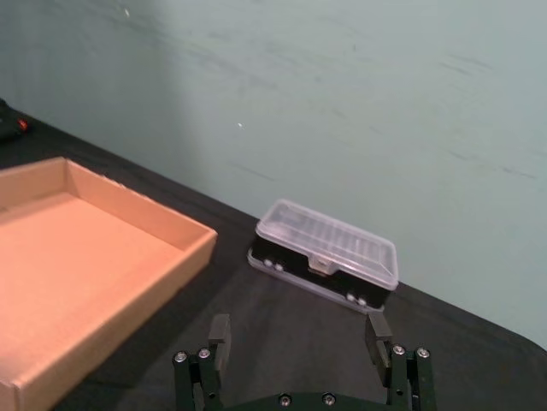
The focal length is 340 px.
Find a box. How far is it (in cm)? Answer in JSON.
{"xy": [329, 257], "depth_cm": 34.8}
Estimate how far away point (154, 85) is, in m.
0.76
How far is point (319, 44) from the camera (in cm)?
61.5
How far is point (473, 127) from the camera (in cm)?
57.1
